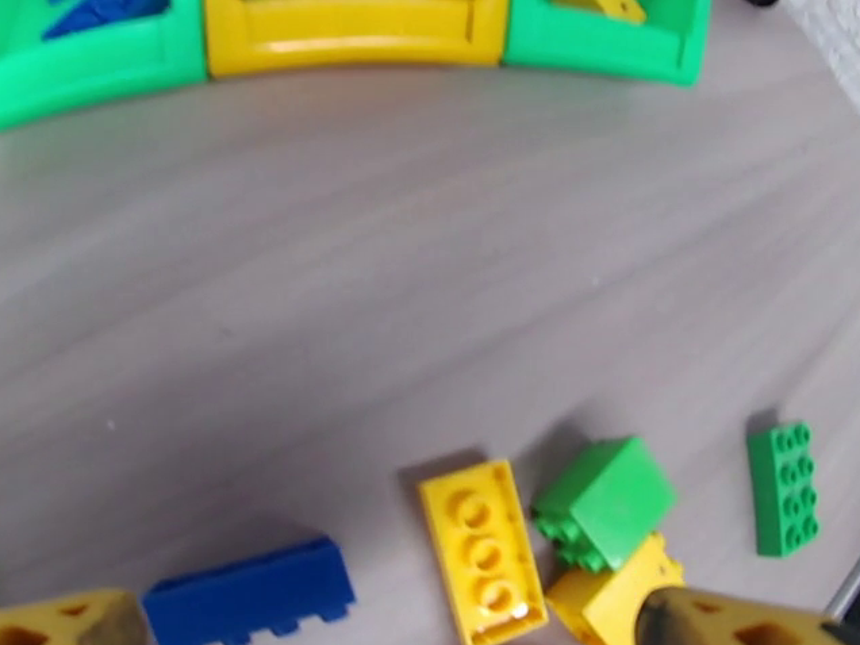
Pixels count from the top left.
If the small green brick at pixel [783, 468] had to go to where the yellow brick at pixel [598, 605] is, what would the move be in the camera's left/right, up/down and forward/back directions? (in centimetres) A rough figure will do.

12 to the left; 3 down; 4 back

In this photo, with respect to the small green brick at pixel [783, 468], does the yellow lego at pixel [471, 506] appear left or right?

left

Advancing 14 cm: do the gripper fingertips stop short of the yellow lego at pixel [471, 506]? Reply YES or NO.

NO.

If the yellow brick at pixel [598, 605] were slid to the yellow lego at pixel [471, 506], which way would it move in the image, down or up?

up

